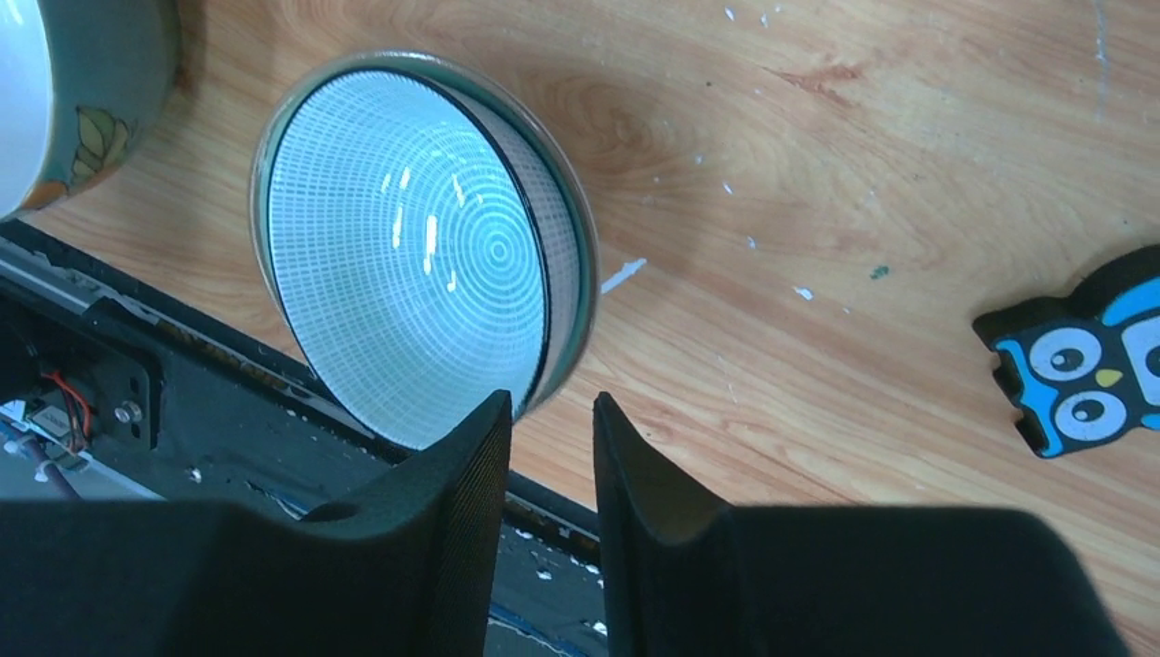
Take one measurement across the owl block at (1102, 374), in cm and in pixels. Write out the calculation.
Actual size ≈ 4.4 cm
Endpoints: (1070, 296), (1126, 431)
Apparent size = √((1126 - 1070)² + (431 - 296)²) = 146 px
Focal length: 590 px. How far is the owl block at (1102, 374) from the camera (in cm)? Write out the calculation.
Distance = focal length × actual size / apparent size = 590 × 4.4 / 146 = 17.8 cm
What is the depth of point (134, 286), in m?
0.319
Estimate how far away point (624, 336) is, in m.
0.238
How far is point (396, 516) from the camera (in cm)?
6.9
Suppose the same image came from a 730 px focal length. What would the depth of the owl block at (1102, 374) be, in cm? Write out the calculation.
Distance = focal length × actual size / apparent size = 730 × 4.4 / 146 = 22.0 cm
